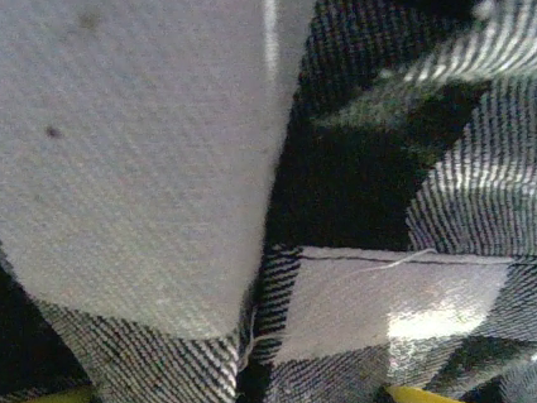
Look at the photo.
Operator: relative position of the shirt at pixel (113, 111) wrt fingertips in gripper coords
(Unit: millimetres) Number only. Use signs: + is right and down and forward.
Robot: (-12, -59, -23)
